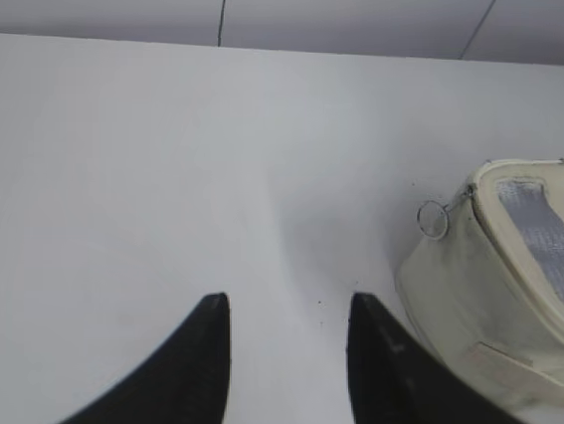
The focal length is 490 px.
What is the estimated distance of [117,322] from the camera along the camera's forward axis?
37.7cm

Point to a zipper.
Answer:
(434,219)

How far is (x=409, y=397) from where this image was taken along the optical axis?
7.6 centimetres

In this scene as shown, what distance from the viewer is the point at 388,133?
1.865ft

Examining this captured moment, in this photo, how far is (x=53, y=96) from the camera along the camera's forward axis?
0.50 meters

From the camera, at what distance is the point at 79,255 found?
40.4cm

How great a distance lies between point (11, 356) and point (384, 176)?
0.38 m

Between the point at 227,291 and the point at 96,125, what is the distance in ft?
0.73

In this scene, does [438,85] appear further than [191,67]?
Yes

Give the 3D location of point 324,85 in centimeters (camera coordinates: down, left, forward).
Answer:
(-15.7, -5.3, 60.1)

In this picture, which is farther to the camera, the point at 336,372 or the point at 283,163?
the point at 283,163

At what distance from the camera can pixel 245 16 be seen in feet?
1.99

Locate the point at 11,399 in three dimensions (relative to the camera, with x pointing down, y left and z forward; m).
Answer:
(0.125, 0.181, 0.333)

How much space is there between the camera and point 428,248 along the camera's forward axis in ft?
1.25

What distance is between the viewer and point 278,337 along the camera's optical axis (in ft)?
1.30

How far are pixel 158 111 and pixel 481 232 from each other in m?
0.35

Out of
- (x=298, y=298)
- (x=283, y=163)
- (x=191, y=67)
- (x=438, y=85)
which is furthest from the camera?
(x=438, y=85)
